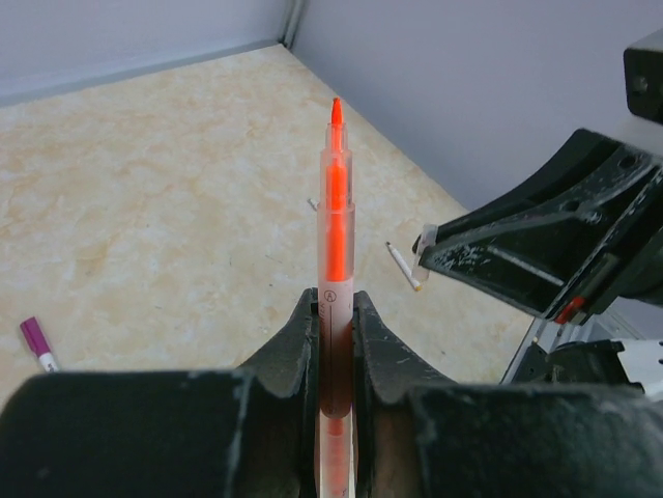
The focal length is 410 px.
Determine whether the spot at (33, 259) or the spot at (456, 197) is closer to the camera.
A) the spot at (33, 259)
B) the spot at (456, 197)
Answer: A
By how much does the camera's distance to the spot at (229, 164) exceed its distance to the spot at (138, 330)?
A) 17.4 centimeters
B) 99.1 centimeters
C) 31.1 centimeters
D) 55.5 centimeters
Answer: A
Guess how far the spot at (146, 24) is from the lens.
A) 561.7 centimeters
B) 268.6 centimeters
C) 128.5 centimeters
D) 61.4 centimeters
Answer: D
How far off is the spot at (55, 268) from whoever took this picture?
A) 69.5 centimeters
B) 42.5 centimeters
C) 25.9 centimeters
Answer: B
